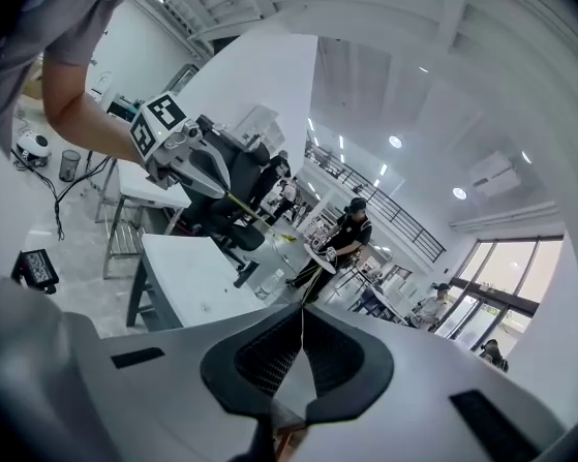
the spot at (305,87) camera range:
2.525 metres
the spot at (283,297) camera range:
1.855 metres
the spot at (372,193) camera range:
5.579 metres
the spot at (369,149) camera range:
5.464 metres
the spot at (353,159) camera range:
6.355 metres
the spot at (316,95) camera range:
5.166 metres
